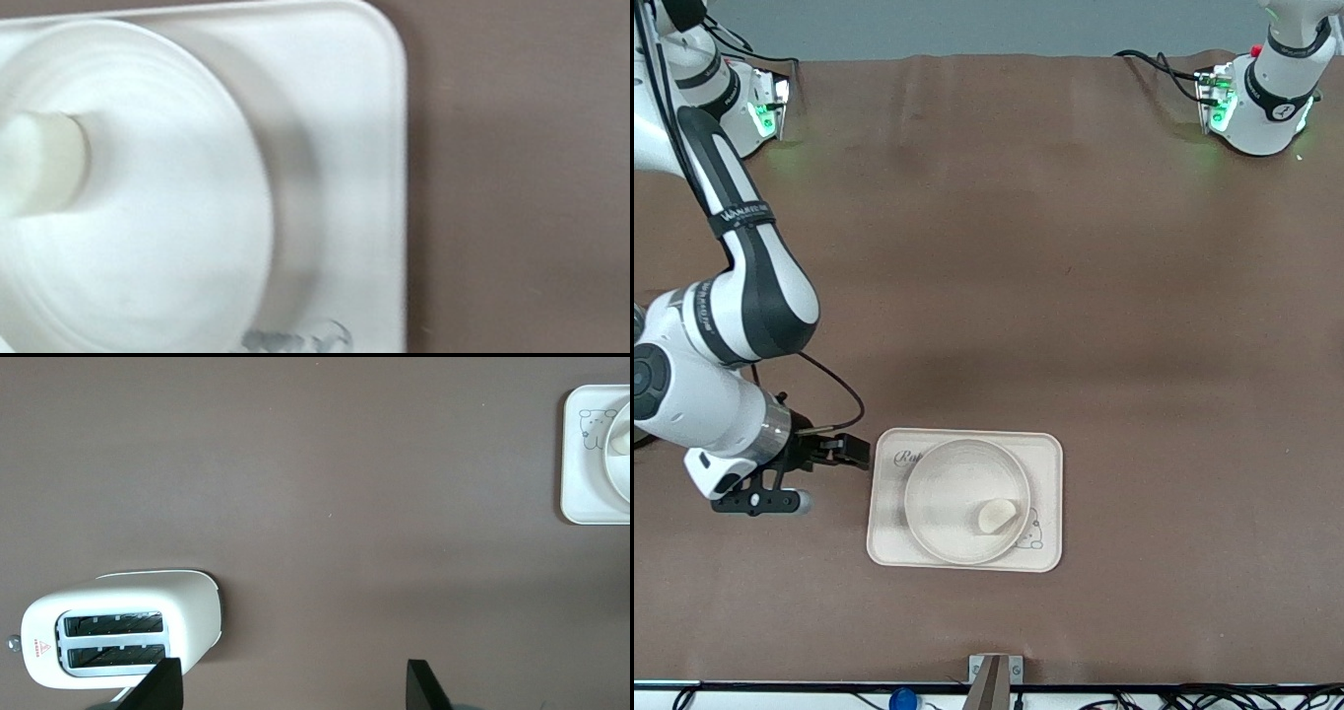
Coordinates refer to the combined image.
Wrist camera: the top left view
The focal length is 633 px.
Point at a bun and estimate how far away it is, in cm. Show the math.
Location: (26, 165)
Edge pixels: (26, 113), (26, 215)
Span in pixels = 215 − 113 = 102 px
Actual span ≈ 5.4 cm
Distance = focal length × actual span / span in pixels = 633 × 5.4 / 102 = 33.5 cm
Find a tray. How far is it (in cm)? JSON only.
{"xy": [347, 181], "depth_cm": 30.6}
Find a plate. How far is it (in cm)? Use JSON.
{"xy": [144, 248], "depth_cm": 34.5}
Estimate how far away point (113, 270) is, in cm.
35.3
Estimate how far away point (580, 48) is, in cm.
27.2
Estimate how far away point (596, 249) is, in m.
0.276
